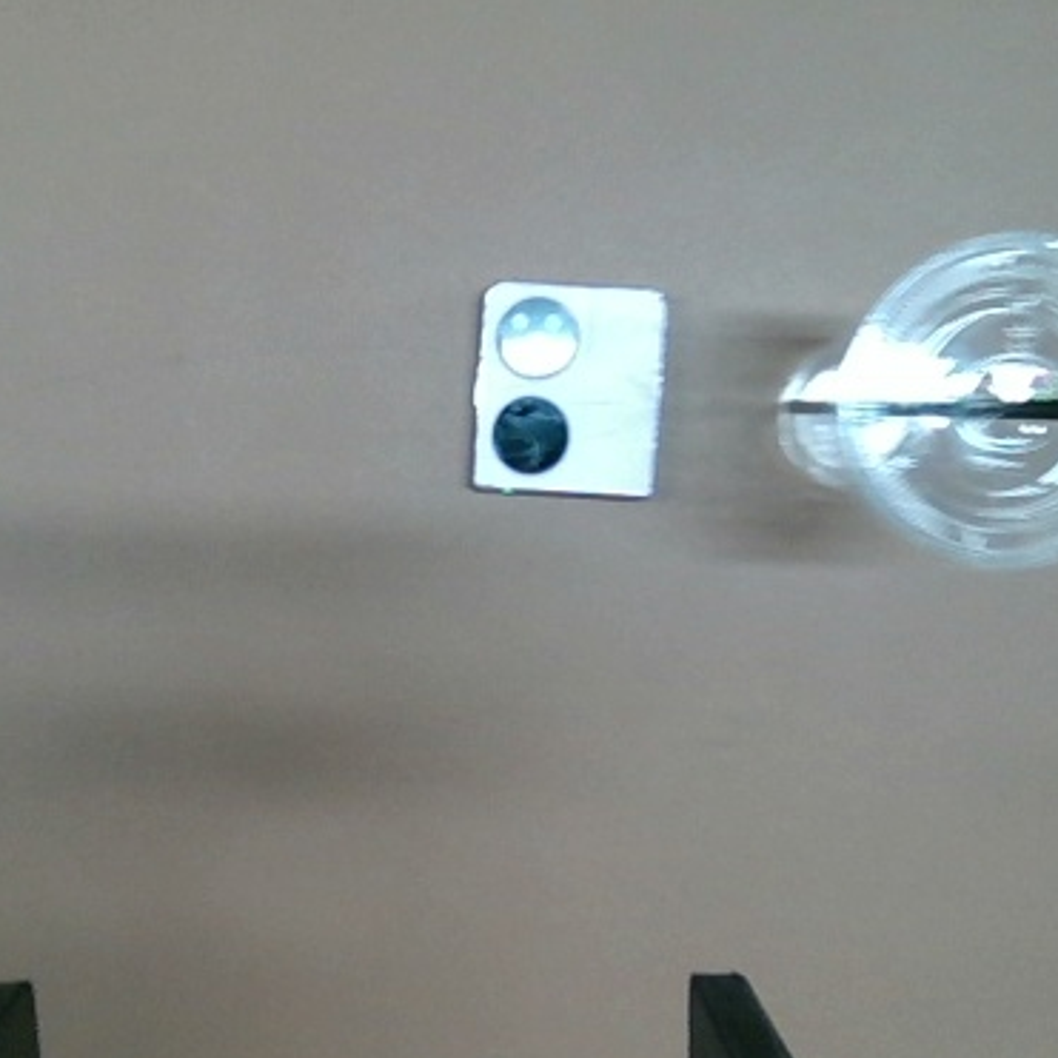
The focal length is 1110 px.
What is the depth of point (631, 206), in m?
0.458
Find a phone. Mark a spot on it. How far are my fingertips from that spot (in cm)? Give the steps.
Where the fingertips would meet: pixel (364, 993), depth ≈ 16.4 cm
Phone: pixel (568, 389), depth ≈ 46.3 cm
Ahead = object depth − fingertip depth = 46.3 − 16.4 = 29.9 cm
Right of the fingertips ≈ 6.6 cm
Down from the fingertips ≈ -14.5 cm
Total distance = √(ahead² + right² + down²) = √(29.9² + 6.6² + (-14.5)²) = 33.9 cm
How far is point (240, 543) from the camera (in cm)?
48.1
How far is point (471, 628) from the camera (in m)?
0.482
